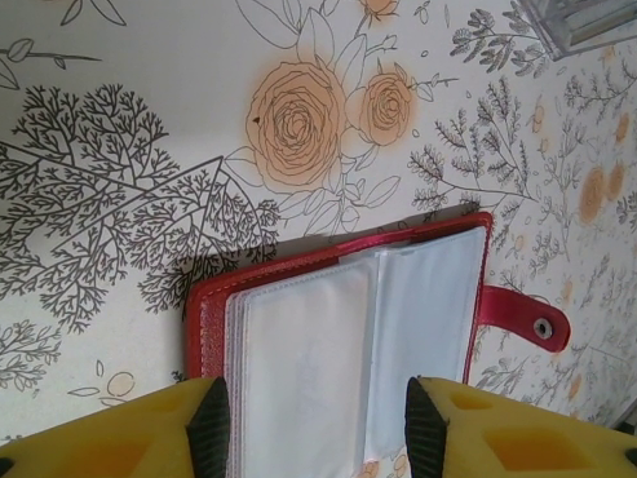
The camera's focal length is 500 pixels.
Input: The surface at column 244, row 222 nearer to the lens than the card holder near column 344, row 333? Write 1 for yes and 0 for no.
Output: 1
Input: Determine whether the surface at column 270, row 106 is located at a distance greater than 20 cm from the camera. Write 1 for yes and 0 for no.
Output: 0
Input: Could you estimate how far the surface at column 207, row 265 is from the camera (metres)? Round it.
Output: About 0.15 m.
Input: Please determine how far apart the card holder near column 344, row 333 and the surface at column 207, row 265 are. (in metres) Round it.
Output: About 0.06 m.
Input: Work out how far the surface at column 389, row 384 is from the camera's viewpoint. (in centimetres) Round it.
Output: About 21 cm.
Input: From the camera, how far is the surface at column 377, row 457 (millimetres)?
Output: About 228 mm.
